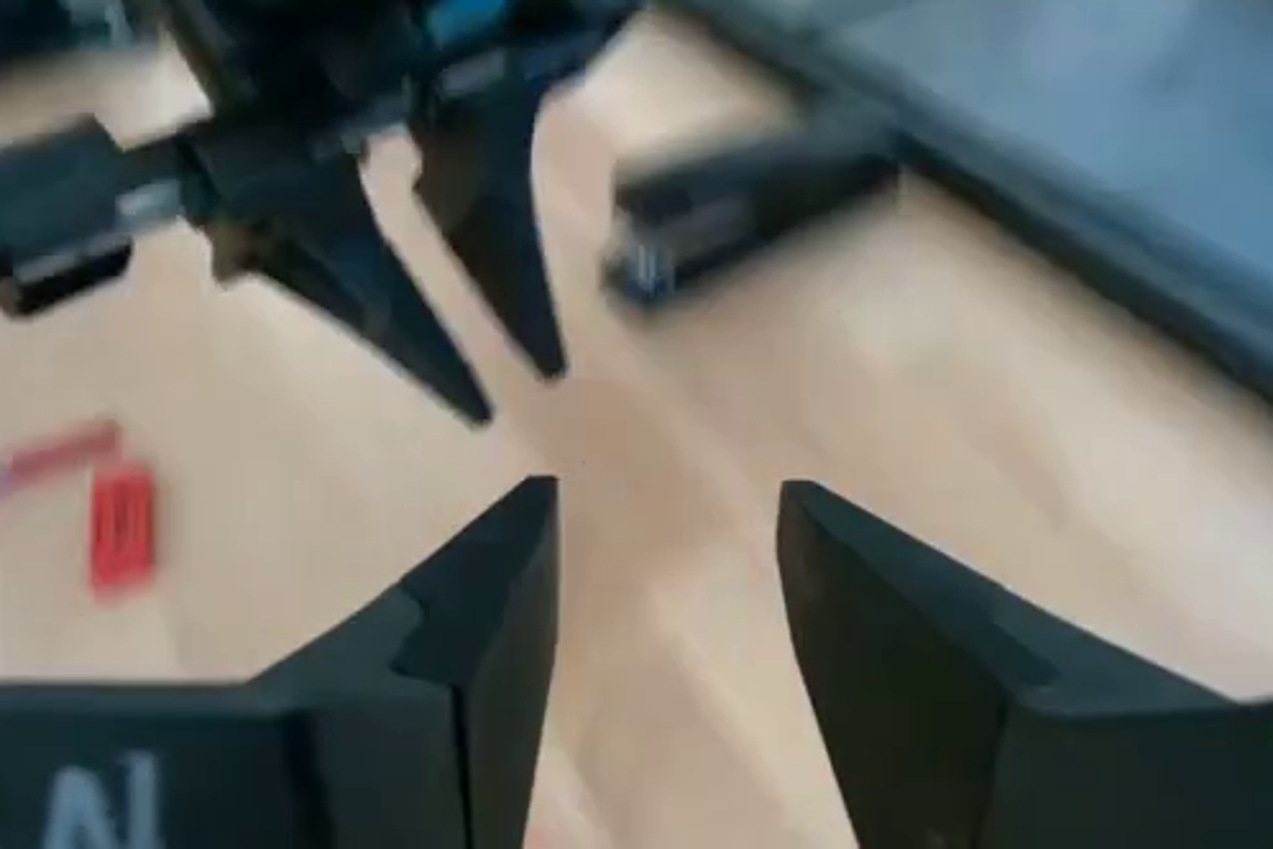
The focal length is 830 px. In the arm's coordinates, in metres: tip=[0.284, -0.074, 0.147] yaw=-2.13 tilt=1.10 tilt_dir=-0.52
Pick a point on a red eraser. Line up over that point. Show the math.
Red eraser: pixel (121, 487)
Where the gripper would land: (660, 843)
Offset right in the picture ≈ -0.198 m
Offset up in the picture ≈ 0.119 m
Picture right, in the arm's axes = (cos(yaw), sin(yaw)) = (cos(-2.13), sin(-2.13)) = (-0.531, -0.848)
Picture up, in the arm's axes = (-sin(yaw), cos(yaw)) = (0.848, -0.531)
Move = offset right * picture right + offset up * picture up = -0.198 * (-0.531, -0.848) + 0.119 * (0.848, -0.531) = (0.206, 0.105) m
Goal = tip + move = (0.284, -0.074) + (0.206, 0.105) = (0.490, 0.031) m
Length of the move = sqrt(0.206^2 + 0.105^2) = 0.231 m
Already lined up (within 0.02 m)? 0.231 >= 0.02, so no
